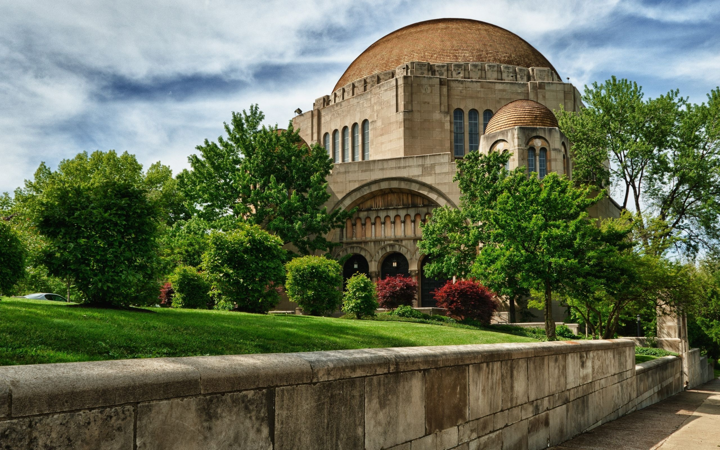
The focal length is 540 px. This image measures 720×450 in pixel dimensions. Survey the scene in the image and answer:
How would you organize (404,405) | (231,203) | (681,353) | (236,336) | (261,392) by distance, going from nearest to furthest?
(261,392) → (404,405) → (236,336) → (681,353) → (231,203)

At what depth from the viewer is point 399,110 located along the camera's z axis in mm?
36281

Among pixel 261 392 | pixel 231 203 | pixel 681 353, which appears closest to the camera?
pixel 261 392

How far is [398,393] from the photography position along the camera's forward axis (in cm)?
472

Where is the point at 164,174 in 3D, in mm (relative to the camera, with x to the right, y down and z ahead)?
(-15737, -4081, 43562)

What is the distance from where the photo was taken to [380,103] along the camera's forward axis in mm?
37469

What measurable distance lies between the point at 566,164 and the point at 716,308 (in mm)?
11635

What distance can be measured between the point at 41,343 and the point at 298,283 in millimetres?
13244

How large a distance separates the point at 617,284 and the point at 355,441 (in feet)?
46.7

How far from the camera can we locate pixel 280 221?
28.1m

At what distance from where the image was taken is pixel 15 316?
832cm

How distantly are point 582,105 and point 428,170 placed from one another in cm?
1461

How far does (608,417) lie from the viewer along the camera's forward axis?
36.3 feet

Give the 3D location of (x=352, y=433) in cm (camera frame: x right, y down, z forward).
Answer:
(-6, 162, 423)

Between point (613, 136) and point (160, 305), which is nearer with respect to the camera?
point (160, 305)

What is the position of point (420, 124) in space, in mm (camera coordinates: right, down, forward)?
(4023, -6704, 36250)

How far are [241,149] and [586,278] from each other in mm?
20067

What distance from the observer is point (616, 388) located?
11664 millimetres

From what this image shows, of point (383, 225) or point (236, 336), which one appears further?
point (383, 225)

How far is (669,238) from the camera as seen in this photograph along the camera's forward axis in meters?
26.7

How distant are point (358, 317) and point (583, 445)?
13.9 m

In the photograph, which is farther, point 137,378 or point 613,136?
point 613,136

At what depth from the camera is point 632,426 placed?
1065 cm
